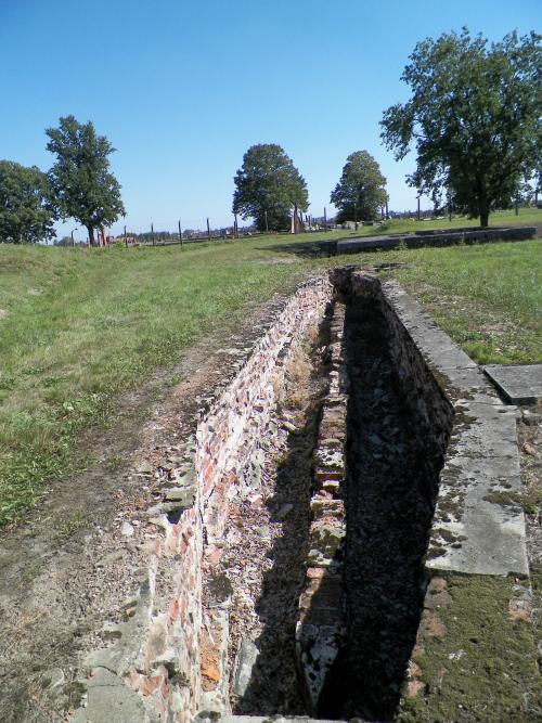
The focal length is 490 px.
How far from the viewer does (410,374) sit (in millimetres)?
6141

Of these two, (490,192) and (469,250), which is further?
(490,192)

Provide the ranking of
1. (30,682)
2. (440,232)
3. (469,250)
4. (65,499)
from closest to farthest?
(30,682) < (65,499) < (469,250) < (440,232)

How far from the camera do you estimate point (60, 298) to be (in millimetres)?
12734

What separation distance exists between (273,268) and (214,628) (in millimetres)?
12835

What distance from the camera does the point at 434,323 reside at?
21.0 ft

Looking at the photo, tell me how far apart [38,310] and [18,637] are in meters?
10.0

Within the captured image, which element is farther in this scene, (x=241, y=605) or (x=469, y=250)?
(x=469, y=250)

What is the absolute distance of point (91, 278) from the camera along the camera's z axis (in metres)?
16.8

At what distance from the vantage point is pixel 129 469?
11.7 feet

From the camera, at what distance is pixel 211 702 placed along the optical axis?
278cm

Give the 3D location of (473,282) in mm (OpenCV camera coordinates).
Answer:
(3687, -1443, 8969)

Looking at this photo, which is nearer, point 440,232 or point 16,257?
point 16,257

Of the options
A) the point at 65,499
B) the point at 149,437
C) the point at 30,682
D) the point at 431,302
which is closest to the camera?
the point at 30,682

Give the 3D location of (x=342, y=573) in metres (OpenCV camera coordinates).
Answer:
(0.50, 1.50, 3.48)

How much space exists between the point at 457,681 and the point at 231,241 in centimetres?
2805

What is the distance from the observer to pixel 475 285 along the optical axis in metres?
8.63

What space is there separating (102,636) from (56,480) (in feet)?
5.19

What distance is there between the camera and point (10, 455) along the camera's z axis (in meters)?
3.74

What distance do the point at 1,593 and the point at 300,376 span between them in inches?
235

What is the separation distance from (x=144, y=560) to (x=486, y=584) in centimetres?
169

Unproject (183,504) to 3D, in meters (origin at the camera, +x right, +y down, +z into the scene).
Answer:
(-0.56, 0.93, 3.18)

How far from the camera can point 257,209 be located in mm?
48688
